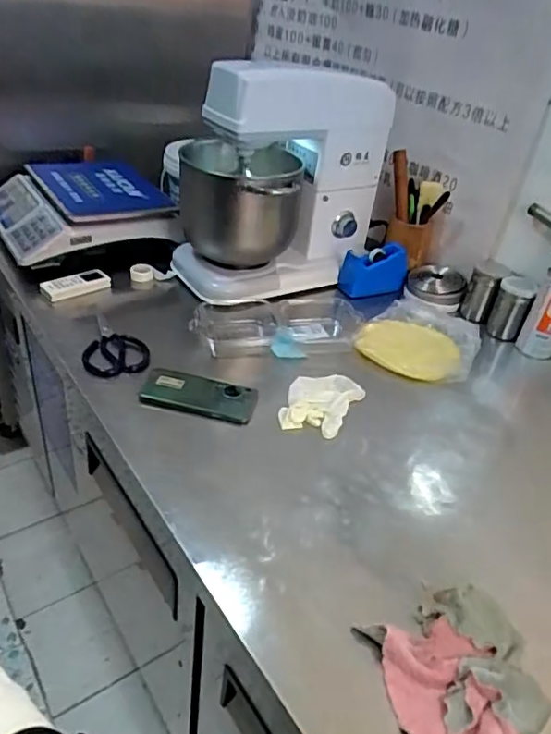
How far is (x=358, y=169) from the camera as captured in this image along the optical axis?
3.597 feet

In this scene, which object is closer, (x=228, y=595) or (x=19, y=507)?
(x=228, y=595)

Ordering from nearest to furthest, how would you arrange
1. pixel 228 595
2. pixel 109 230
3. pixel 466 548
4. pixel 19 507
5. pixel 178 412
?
pixel 228 595 → pixel 466 548 → pixel 178 412 → pixel 109 230 → pixel 19 507

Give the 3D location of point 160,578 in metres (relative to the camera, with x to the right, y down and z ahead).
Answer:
(-0.165, 0.303, 0.806)

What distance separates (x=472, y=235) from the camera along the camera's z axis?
3.826ft

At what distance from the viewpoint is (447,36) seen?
3.443ft

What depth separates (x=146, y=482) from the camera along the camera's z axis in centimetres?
70.7

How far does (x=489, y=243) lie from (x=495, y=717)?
0.902 metres

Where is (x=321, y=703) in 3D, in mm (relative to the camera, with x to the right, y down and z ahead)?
(43, 315, 527)

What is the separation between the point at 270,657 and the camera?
1.830 feet

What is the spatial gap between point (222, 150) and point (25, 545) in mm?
1100

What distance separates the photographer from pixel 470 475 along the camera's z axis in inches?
31.46

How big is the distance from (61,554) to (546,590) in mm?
1154

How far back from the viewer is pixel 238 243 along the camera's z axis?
103.8 cm

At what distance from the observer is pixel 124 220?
3.515ft

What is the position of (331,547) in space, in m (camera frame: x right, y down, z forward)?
(0.065, 0.209, 0.650)

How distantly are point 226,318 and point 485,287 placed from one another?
1.646ft

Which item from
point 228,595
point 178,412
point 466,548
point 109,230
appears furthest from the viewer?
point 109,230

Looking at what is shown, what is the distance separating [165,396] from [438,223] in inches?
27.47

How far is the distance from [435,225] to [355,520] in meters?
0.724

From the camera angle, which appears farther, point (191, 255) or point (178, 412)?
point (191, 255)

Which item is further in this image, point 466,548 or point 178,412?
point 178,412

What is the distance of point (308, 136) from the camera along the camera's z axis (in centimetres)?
100.0
